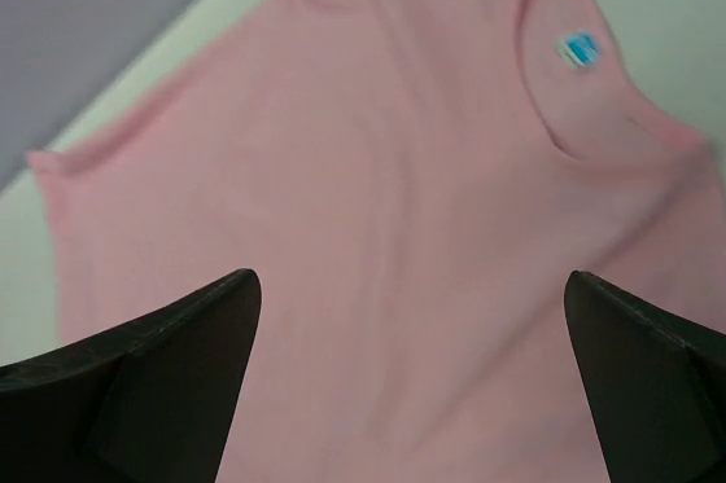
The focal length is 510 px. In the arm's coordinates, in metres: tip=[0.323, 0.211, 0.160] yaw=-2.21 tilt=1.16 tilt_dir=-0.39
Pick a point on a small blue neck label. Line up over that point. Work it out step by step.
Small blue neck label: at (580, 49)
Going straight down, the gripper lands at: (550, 302)
Error right in the image ≈ 0.027 m
Error up in the image ≈ 0.155 m
Image right, in the arm's axes = (cos(yaw), sin(yaw)) = (cos(-2.21), sin(-2.21)) = (-0.597, -0.803)
Image up, in the arm's axes = (-sin(yaw), cos(yaw)) = (0.803, -0.597)
Move = error right * image right + error up * image up = 0.027 * (-0.597, -0.803) + 0.155 * (0.803, -0.597) = (0.108, -0.114) m
Goal = tip + move = (0.323, 0.211) + (0.108, -0.114) = (0.431, 0.097) m
Distance to move = sqrt(0.108^2 + (-0.114)^2) = 0.157 m
Lined up before the move (within 0.02 m)? 0.157 >= 0.02, so no
